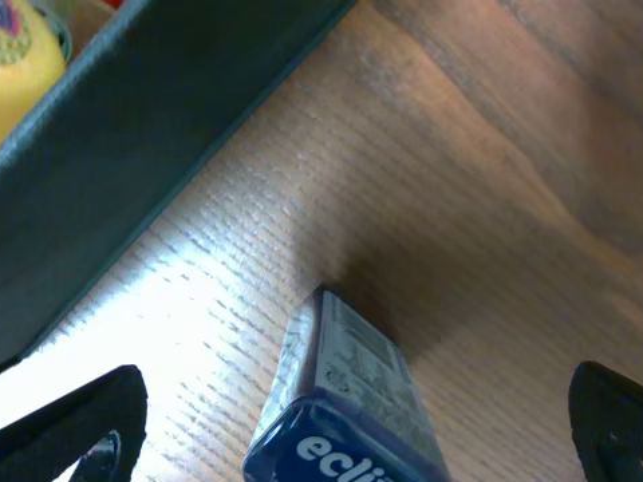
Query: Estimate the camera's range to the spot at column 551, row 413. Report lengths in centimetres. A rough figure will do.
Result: About 15cm.
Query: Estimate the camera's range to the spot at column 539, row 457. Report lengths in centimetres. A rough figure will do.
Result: About 16cm.
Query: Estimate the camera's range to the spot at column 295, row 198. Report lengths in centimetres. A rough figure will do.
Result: About 15cm.
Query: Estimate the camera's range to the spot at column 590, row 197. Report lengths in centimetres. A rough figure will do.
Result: About 14cm.
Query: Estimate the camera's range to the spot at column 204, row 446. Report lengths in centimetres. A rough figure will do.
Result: About 16cm.
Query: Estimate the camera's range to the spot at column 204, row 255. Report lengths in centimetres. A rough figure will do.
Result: About 15cm.
